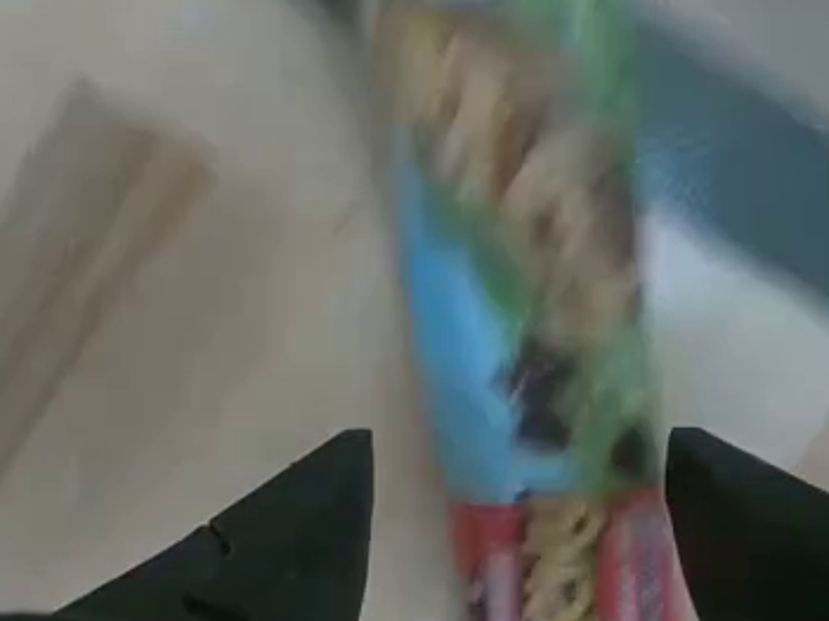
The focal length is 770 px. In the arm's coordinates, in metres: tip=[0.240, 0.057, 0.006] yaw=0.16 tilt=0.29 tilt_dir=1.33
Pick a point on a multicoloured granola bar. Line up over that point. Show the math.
Multicoloured granola bar: at (516, 275)
Going straight down, the gripper lands at: (516, 451)
Offset right in the image: about -0.001 m
Offset up in the image: about 0.026 m
Image right, in the arm's axes = (cos(yaw), sin(yaw)) = (cos(0.16), sin(0.16)) = (0.987, 0.159)
Image up, in the arm's axes = (-sin(yaw), cos(yaw)) = (-0.159, 0.987)
Move = offset right * image right + offset up * image up = -0.001 * (0.987, 0.159) + 0.026 * (-0.159, 0.987) = (-0.005, 0.026) m
Target = tip + move = (0.240, 0.057) + (-0.005, 0.026) = (0.235, 0.083) m
Length of the move = sqrt((-0.005)^2 + 0.026^2) = 0.026 m
Lined up before the move (within 0.02 m)? 0.026 >= 0.02, so no
